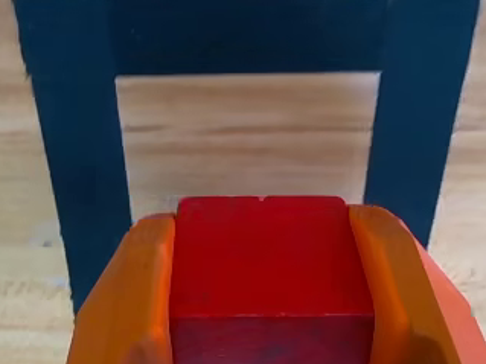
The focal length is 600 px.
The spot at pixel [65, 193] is 0 mm above the work surface.
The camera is 135 mm above the work surface.
